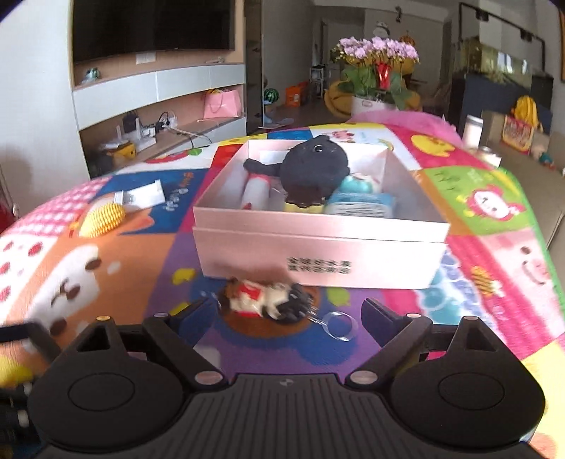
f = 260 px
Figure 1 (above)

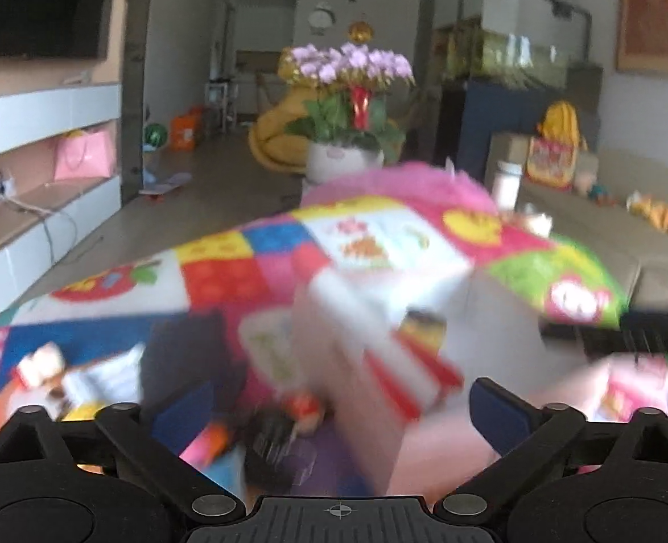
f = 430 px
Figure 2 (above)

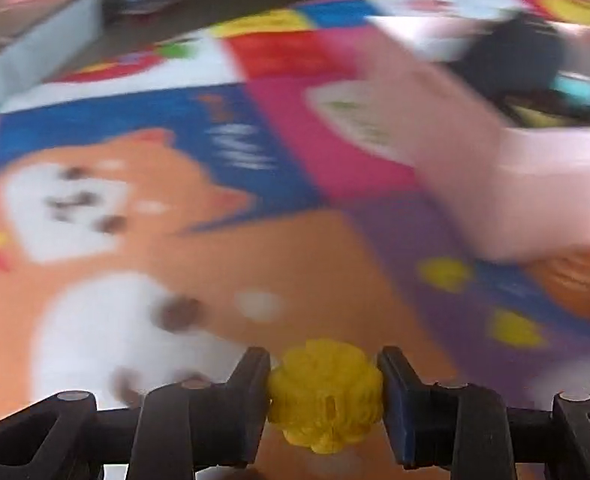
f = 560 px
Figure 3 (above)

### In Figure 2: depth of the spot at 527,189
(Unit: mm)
1749

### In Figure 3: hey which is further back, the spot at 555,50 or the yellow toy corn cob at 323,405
spot at 555,50

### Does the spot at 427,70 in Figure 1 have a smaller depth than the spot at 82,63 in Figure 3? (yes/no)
No.

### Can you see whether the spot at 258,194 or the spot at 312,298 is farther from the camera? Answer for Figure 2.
spot at 258,194

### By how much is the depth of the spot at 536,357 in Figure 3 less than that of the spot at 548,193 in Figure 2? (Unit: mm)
1486

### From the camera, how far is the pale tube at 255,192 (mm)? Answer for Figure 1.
291

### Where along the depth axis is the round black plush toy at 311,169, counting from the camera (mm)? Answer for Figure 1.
273

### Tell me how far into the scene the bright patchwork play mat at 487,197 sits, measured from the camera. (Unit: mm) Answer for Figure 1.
361

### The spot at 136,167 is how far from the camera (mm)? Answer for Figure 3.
322

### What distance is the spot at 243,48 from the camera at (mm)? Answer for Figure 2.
5135

